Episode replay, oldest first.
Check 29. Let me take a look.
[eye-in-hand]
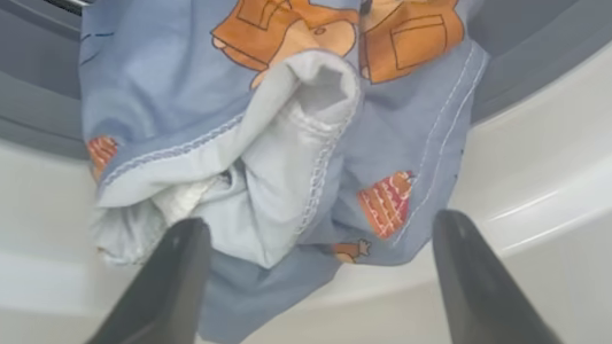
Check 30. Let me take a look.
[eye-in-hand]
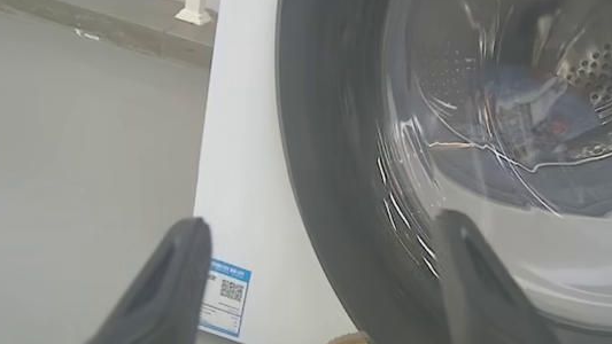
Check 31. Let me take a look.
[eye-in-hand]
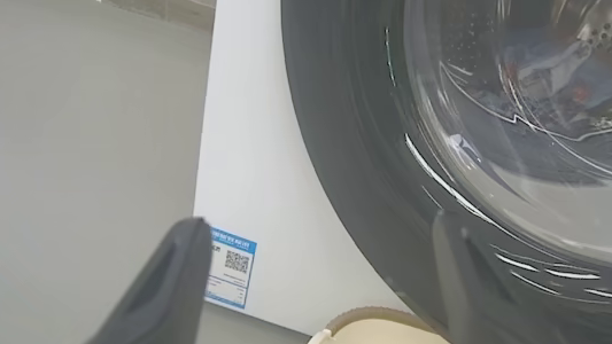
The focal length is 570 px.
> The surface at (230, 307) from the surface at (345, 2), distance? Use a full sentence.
The surface at (345, 2) lies at a distance from the surface at (230, 307) of about 405 mm.
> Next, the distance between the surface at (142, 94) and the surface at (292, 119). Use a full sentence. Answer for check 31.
The segment joining the surface at (142, 94) and the surface at (292, 119) has a length of 590 mm.
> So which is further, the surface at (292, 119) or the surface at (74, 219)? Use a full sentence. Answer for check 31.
Measured from the camera, the farther of the surface at (292, 119) and the surface at (74, 219) is the surface at (74, 219).
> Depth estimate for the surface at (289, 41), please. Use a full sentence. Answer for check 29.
In camera coordinates, the surface at (289, 41) has a depth of 158 mm.
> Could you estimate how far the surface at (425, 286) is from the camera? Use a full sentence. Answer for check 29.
The surface at (425, 286) appears at a camera distance of 287 mm.
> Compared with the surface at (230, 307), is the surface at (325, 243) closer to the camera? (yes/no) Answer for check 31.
yes
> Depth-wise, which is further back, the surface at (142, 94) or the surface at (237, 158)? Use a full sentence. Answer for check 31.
Of the surface at (142, 94) and the surface at (237, 158), the one farther from the camera is the surface at (142, 94).
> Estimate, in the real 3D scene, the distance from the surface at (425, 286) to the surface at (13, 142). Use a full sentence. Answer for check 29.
The vector from the surface at (425, 286) to the surface at (13, 142) has a length of 199 mm.
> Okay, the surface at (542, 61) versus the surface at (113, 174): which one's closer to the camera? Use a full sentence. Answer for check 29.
Of the surface at (542, 61) and the surface at (113, 174), the lower depth value goes to the surface at (113, 174).
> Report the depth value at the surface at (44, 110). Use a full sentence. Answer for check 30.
The surface at (44, 110) lies at roughly 1033 mm from the camera.
